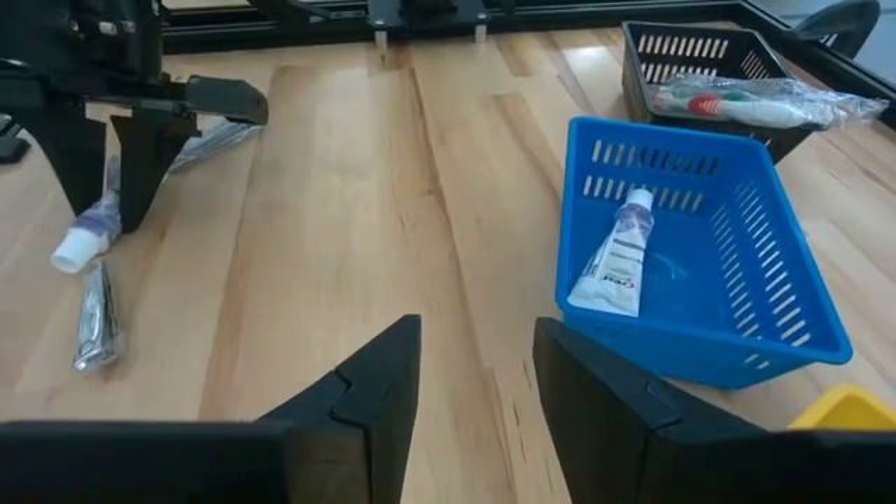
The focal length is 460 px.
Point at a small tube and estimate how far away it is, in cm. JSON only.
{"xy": [98, 350], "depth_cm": 22.4}
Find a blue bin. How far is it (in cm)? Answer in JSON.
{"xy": [738, 321], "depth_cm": 23.8}
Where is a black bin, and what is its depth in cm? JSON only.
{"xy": [669, 49], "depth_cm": 40.5}
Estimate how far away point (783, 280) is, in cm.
21.4
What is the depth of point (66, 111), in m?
0.26
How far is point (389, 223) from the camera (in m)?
0.30
